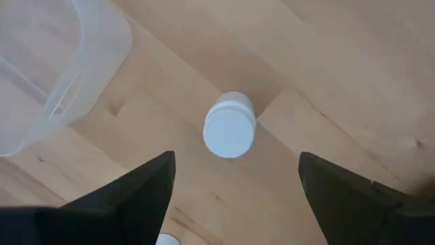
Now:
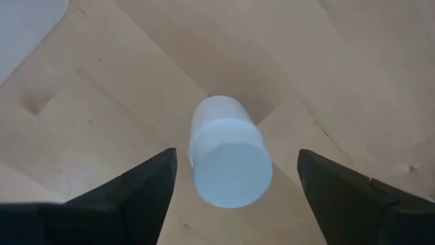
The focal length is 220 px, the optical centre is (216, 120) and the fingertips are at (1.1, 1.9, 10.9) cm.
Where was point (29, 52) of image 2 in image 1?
[112, 76]
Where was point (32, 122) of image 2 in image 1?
[113, 122]
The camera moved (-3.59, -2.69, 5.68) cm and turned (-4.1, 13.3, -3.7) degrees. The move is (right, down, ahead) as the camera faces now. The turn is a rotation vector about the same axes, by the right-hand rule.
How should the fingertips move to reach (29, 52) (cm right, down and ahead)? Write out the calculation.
In image 1: (112, 76)
Lens distortion: small
Corrected for the turn = (112, 76) rotated by (4.1, -13.3, 3.7) degrees = (42, 41)
Disparity in x = 42 - 29 = 13 px
Pixels from centre = 42 - 216 = -174 px
Depth = (focal length * move right - pixels from centre * move ahead) / disparity = (220 * (-3.59) - (-174) * 5.68) / 13 = (-789.8 - (-988.32)) / 13 = 198.52 / 13 = 15.3 cm
Right of the camera: about -13.2 cm
Down from the camera: about -4.8 cm
From the fingertips = (right, down, depth) - fingertips = (-13.2, -4.8, 15.3) - (1.1, 1.9, 10.9) = (-14.3, -6.7, 4.4) cm
Would the fingertips close on that exact spot? no
